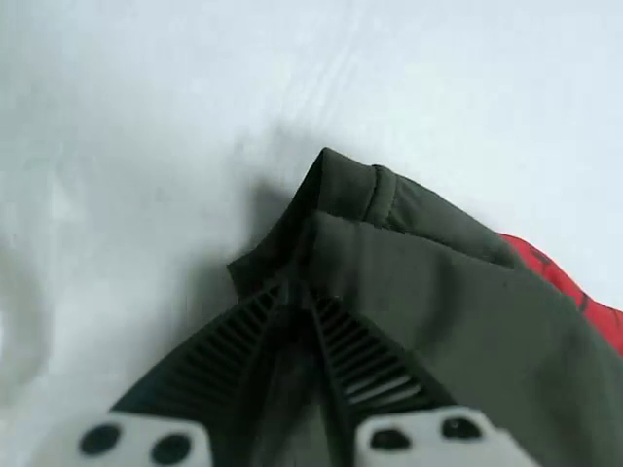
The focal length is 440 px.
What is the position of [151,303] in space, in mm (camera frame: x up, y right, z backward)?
(-24, -58, -151)

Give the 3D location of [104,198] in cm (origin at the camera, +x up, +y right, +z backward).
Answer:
(1.2, -7.2, -14.6)

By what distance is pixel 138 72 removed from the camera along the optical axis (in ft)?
0.493

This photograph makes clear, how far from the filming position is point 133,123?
150 mm

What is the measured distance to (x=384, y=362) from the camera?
0.317 feet

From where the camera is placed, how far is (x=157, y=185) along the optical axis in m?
0.152

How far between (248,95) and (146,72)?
0.116ft

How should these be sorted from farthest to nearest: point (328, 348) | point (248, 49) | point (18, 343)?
point (248, 49), point (18, 343), point (328, 348)

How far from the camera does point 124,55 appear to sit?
0.149 metres

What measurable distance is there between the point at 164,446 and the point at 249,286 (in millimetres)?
82

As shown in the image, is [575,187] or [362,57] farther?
[575,187]

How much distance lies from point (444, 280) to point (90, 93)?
135 millimetres

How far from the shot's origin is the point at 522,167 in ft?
0.687

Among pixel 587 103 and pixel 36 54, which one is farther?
pixel 587 103

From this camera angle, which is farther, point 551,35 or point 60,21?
point 551,35

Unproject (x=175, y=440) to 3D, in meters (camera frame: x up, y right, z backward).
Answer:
(-0.034, -0.024, -0.073)

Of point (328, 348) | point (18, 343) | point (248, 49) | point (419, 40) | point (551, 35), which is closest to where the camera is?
point (328, 348)

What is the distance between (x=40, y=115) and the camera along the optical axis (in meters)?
0.140

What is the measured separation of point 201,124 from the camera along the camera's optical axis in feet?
0.517

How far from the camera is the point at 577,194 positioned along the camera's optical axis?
22.2 cm

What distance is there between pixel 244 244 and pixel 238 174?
0.085ft

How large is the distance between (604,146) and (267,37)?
18.1 cm

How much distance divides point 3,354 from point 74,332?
2.1cm
